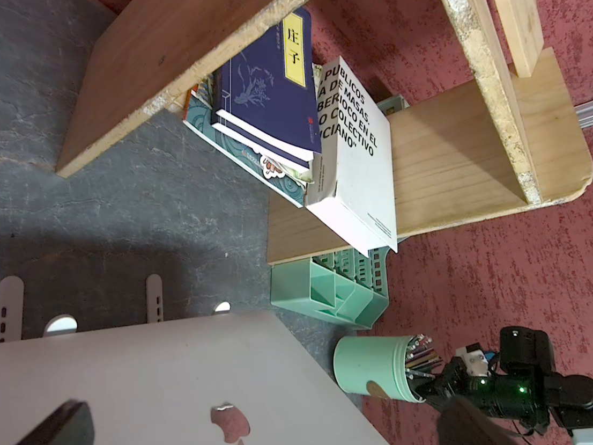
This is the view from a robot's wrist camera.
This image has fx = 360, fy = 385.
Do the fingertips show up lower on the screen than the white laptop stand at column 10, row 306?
yes

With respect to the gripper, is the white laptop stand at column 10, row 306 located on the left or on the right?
left

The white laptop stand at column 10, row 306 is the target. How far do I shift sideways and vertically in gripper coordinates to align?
left by 254mm and down by 155mm

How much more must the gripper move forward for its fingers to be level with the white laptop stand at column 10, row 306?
about 220mm

